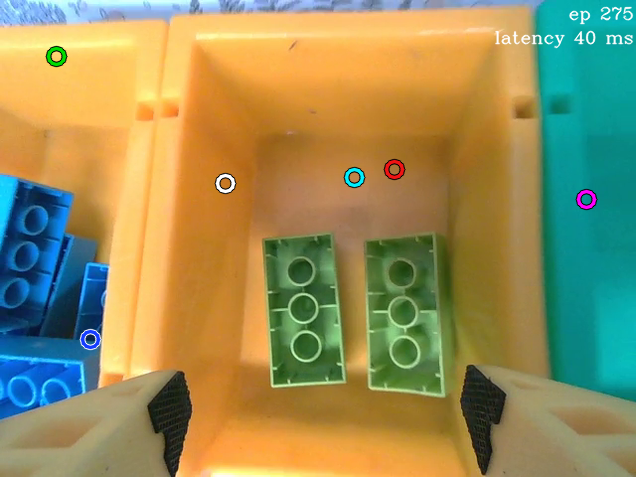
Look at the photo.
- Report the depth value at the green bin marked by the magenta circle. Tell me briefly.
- Roughly 0.110m.
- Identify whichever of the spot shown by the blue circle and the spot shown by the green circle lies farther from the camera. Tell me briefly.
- The spot shown by the blue circle is farther.
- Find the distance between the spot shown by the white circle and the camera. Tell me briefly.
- Close to 0.163m.
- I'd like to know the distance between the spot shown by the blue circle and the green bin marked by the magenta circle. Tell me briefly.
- ~0.202m
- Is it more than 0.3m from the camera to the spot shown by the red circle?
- No
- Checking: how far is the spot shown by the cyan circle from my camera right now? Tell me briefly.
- Looks like 0.195m.
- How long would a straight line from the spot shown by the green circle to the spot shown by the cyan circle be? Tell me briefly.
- It's about 0.132m.
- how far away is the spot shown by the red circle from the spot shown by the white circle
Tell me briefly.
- Estimated: 0.083m.
